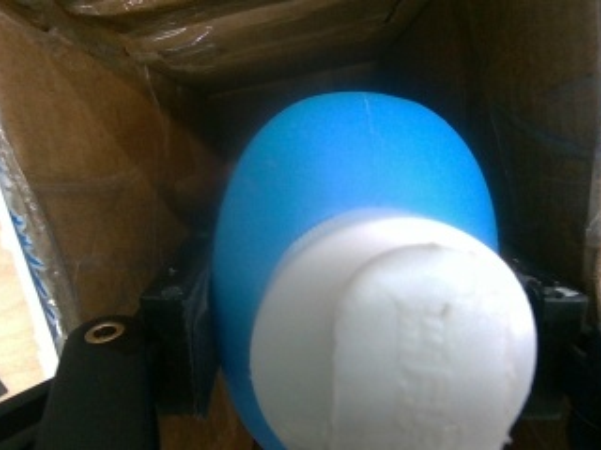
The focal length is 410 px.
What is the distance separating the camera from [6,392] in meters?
0.275

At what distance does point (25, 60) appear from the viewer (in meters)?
0.075

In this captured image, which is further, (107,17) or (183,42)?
(183,42)

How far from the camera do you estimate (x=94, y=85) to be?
97 millimetres

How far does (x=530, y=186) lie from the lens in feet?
0.295

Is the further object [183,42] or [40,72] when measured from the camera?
[183,42]

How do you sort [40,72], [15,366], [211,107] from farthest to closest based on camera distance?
[15,366] → [211,107] → [40,72]

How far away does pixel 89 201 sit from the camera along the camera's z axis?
0.283 ft

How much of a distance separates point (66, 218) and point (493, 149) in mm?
87

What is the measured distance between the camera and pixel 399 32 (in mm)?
160

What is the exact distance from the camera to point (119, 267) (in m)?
0.080

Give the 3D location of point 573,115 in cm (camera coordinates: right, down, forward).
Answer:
(4.9, -2.0, 7.3)

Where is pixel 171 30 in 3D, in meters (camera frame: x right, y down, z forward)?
(-0.038, -0.058, 0.120)

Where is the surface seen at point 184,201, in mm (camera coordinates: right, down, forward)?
(-38, -8, 135)

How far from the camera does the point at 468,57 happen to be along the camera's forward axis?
10.9 centimetres

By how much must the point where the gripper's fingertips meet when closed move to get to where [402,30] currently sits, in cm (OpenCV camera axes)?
(2.9, -8.3, 4.3)

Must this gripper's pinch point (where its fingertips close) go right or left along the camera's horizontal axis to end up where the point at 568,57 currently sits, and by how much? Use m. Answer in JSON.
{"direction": "right", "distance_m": 0.038}

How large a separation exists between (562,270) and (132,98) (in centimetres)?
11.3

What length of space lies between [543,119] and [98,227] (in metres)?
0.096

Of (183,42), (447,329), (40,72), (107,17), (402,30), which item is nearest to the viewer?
(447,329)

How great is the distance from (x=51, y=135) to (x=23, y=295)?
0.758ft

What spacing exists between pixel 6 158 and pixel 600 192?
0.332 feet

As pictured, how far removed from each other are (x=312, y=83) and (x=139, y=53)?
4.42 inches

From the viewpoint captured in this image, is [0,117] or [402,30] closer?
[0,117]

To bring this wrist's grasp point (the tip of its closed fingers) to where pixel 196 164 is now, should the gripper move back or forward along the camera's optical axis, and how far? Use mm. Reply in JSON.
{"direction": "forward", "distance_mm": 51}

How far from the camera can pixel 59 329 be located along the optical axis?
61mm

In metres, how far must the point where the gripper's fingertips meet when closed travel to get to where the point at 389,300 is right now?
0.059
